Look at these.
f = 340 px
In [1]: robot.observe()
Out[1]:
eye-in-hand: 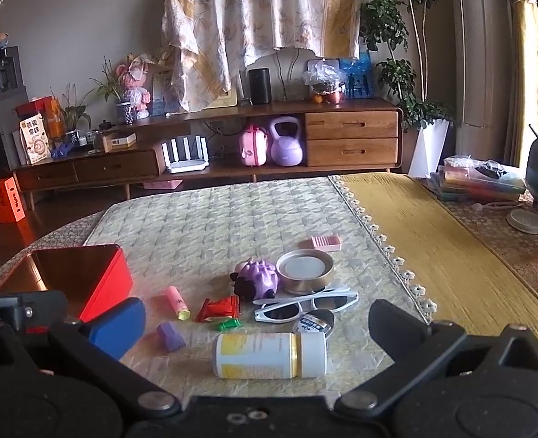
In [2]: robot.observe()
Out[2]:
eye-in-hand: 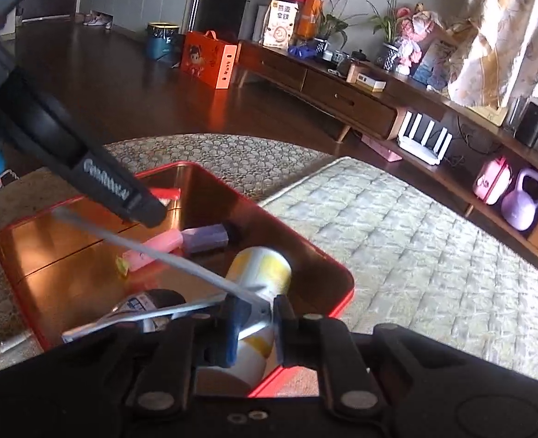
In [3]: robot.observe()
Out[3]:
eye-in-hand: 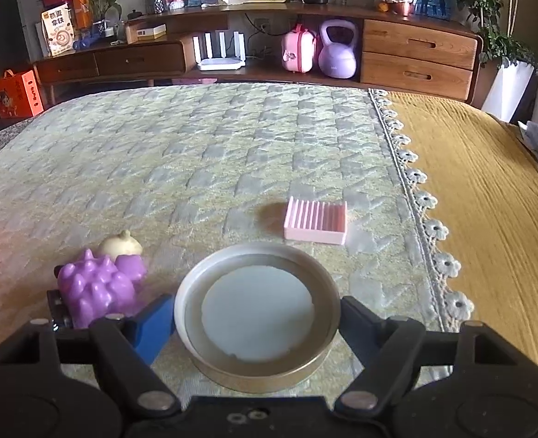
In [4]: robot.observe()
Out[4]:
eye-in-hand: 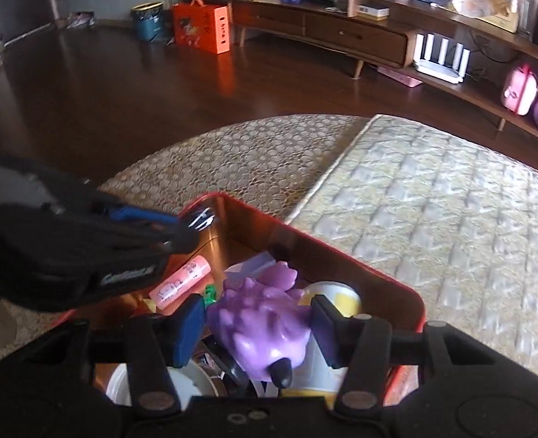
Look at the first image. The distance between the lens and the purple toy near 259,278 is 401 mm.
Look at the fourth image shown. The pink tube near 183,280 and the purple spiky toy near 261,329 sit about 142 mm from each other.
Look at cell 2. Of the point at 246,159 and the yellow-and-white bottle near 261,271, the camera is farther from the point at 246,159.
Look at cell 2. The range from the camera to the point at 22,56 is 2187 mm.
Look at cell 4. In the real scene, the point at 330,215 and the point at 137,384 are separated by 287 mm, point to point.
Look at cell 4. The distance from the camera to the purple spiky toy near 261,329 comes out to 127 mm.
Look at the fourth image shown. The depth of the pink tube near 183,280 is 255 mm.
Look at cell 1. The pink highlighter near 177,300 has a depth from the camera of 412 mm.
